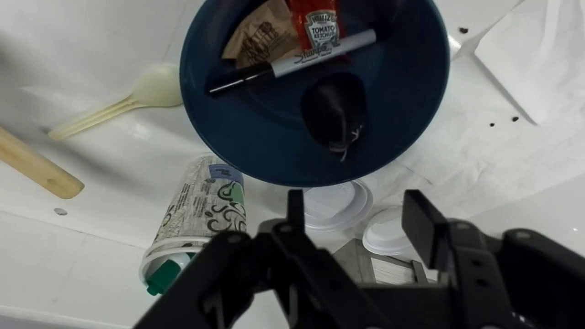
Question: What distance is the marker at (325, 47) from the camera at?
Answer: 25 centimeters.

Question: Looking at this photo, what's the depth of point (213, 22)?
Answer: 21 centimeters.

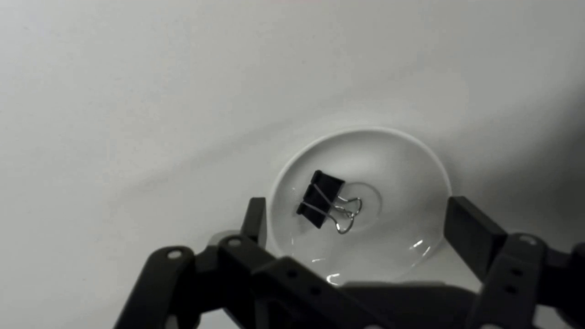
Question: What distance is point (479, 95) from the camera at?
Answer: 21 centimeters.

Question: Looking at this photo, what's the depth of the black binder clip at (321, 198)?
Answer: 21 centimeters.

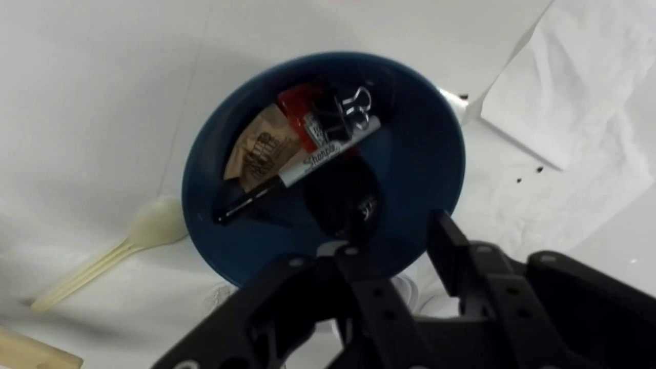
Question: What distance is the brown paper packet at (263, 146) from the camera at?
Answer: 26 centimeters.

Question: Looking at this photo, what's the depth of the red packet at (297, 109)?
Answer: 25 centimeters.

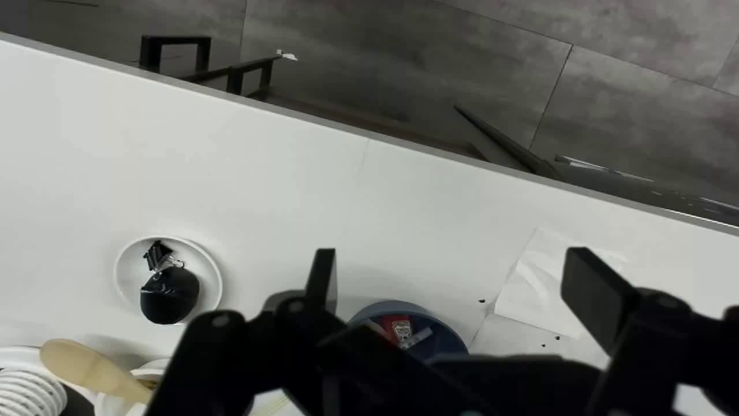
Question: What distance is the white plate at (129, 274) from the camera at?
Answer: 48 centimeters.

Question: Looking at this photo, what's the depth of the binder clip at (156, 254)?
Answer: 47 centimeters.

